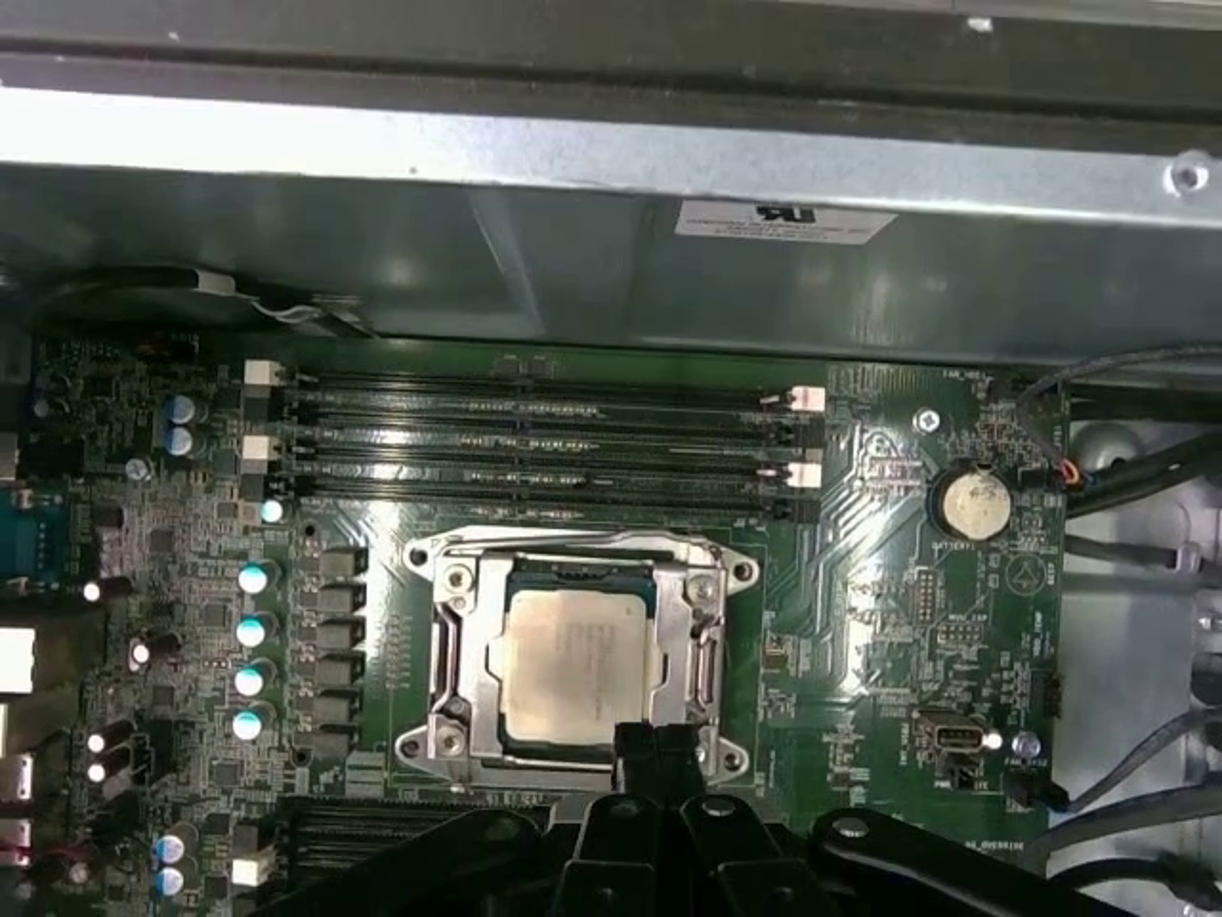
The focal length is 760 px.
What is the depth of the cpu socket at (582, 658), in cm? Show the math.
Actual span ~ 8.3 cm
Edge pixels: (431, 654), (723, 663)
Span in the image = sqrt((723 - 431)**2 + (663 - 654)**2) = 292 px
Depth = focal length * actual span / span in the image = 760 * 8.3 / 292 = 21.6 cm
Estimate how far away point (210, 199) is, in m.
0.123
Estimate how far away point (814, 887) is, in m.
0.089
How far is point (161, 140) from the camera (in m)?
0.070
